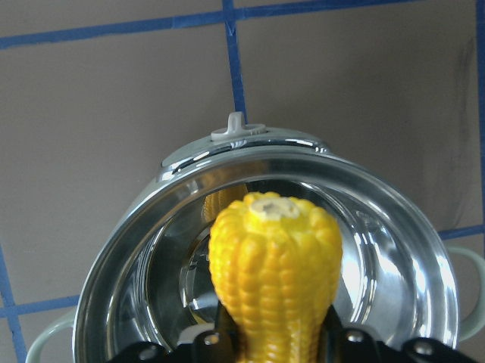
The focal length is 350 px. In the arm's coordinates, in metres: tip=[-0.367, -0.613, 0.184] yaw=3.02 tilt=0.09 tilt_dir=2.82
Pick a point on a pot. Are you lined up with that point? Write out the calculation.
Pot: pixel (147, 290)
Spot straight below the gripper: (271, 308)
Gap right in the image ≈ -0.079 m
Gap up in the image ≈ -0.041 m (as if seen from straight overhead; perspective puts the point's pixel above the landing spot)
Image right, in the arm's axes = (cos(yaw), sin(yaw)) = (cos(3.02), sin(3.02)) = (-0.993, 0.121)
Image up, in the arm's axes = (-sin(yaw), cos(yaw)) = (-0.121, -0.993)
Move = gap right × image right + gap up × image up = -0.079 × (-0.993, 0.121) + (-0.041) × (-0.121, -0.993) = (0.083, 0.031) m
Goal = tip + move = (-0.367, -0.613) + (0.083, 0.031) = (-0.284, -0.582) m
Length of the move = √(0.083² + 0.031²) = 0.089 m
Lined up (within 0.02 m)? 0.089 ≥ 0.02, so no
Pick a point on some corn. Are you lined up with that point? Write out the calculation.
Corn: pixel (275, 246)
Spot straight below the gripper: (271, 308)
Gap right in the image ≈ -0.006 m
Gap up in the image ≈ 0.042 m
Image right, in the arm's axes = (cos(yaw), sin(yaw)) = (cos(3.02), sin(3.02)) = (-0.993, 0.121)
Image up, in the arm's axes = (-sin(yaw), cos(yaw)) = (-0.121, -0.993)
Move = gap right × image right + gap up × image up = -0.006 × (-0.993, 0.121) + 0.042 × (-0.121, -0.993) = (0.001, -0.042) m
Goal = tip + move = (-0.367, -0.613) + (0.001, -0.042) = (-0.366, -0.655) m
Length of the move = √(0.001² + (-0.042)²) = 0.042 m
Lined up (within 0.02 m)? 0.042 ≥ 0.02, so no
